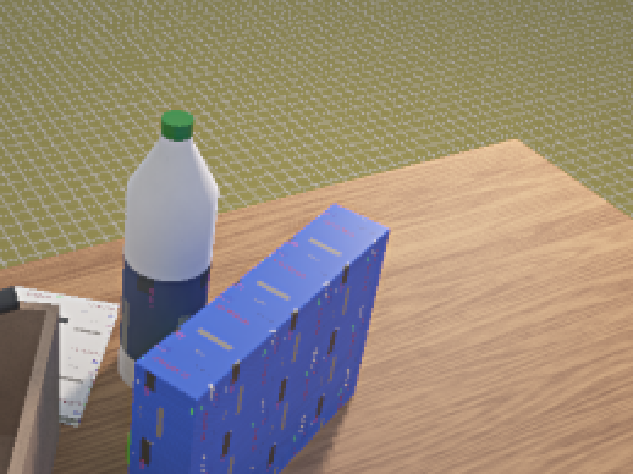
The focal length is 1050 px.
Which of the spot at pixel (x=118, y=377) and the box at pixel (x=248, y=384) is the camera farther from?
the spot at pixel (x=118, y=377)

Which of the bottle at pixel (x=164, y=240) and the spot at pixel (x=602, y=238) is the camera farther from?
the spot at pixel (x=602, y=238)

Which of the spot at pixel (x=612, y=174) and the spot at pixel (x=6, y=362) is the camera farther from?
the spot at pixel (x=612, y=174)

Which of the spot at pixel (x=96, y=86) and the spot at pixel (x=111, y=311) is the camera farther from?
the spot at pixel (x=96, y=86)

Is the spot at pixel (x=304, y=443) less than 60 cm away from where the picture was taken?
no

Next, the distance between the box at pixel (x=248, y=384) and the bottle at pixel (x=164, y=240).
17.6 cm

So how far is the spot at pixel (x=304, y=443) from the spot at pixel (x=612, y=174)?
199.2 cm

